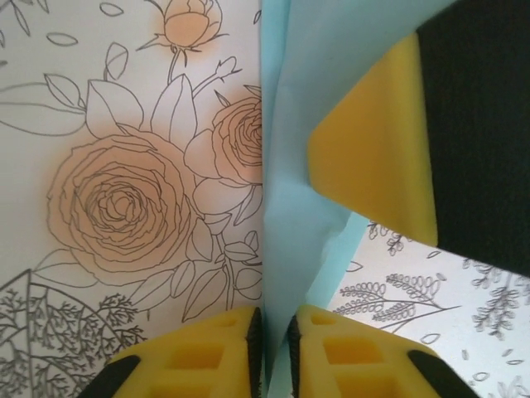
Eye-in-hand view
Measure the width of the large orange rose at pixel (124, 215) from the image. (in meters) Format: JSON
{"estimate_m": 0.039}
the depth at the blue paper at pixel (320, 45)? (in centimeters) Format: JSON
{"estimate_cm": 9.6}
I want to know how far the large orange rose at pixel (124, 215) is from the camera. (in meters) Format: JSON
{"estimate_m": 0.089}
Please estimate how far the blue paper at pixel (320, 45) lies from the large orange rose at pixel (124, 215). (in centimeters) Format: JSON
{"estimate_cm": 7.5}
